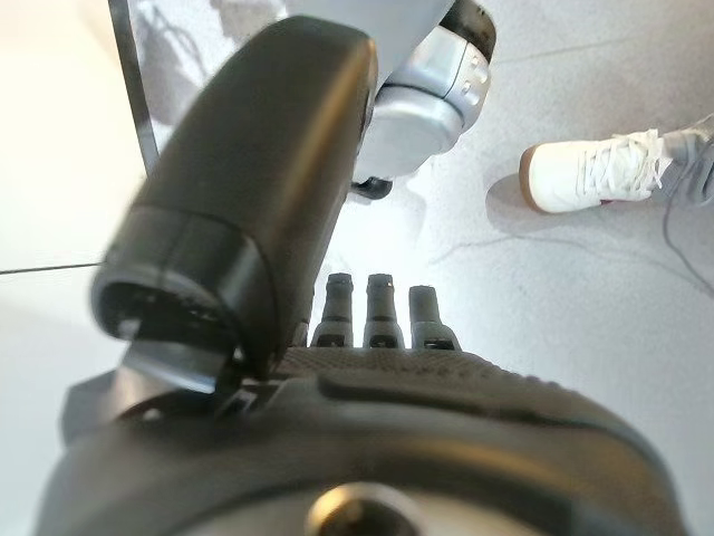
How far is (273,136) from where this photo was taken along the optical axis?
0.060 metres

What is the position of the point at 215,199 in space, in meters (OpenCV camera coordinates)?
(-0.019, -0.011, 0.054)

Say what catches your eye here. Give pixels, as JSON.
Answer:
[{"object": "floor", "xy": [536, 268]}]

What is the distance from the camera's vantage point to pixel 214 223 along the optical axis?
0.053m

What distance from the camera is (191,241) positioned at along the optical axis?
52mm

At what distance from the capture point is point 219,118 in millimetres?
59

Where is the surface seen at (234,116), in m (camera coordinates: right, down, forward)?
(-0.017, -0.026, 0.060)

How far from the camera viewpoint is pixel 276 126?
0.061m

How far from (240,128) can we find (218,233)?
0.066 feet

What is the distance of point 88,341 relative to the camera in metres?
0.393

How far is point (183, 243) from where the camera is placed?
2.03 inches

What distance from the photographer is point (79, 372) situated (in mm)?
372
